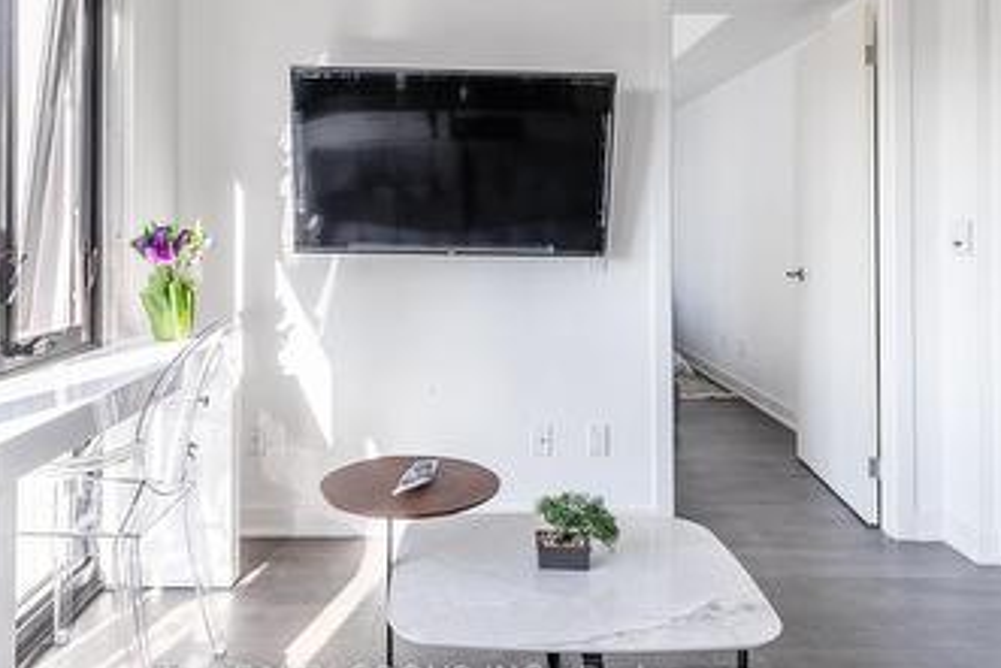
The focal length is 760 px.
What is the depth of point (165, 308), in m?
2.549
